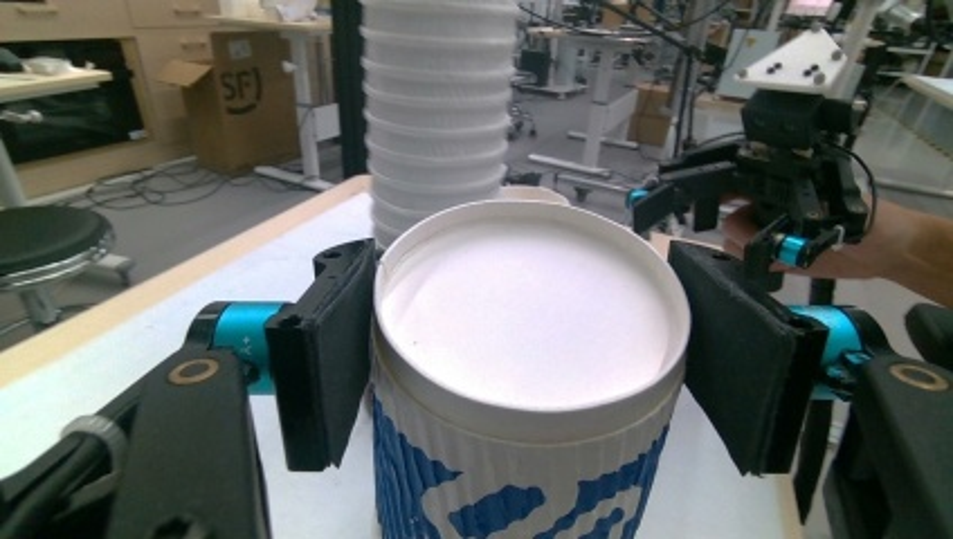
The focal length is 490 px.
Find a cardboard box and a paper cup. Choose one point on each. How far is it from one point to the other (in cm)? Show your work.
Cardboard box: at (237, 86), depth ≈ 230.7 cm
Paper cup: at (531, 306), depth ≈ 9.4 cm
Difference across the image ≈ 144.7 cm
Depth difference = 230.7 - 9.4 = 221.3 cm
Straight-line distance = sqrt(difference across the image^2 + depth difference^2) = sqrt(144.7^2 + 221.3^2) = 264.4 cm
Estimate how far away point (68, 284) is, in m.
1.534
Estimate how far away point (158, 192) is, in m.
2.229
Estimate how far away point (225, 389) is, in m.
0.063
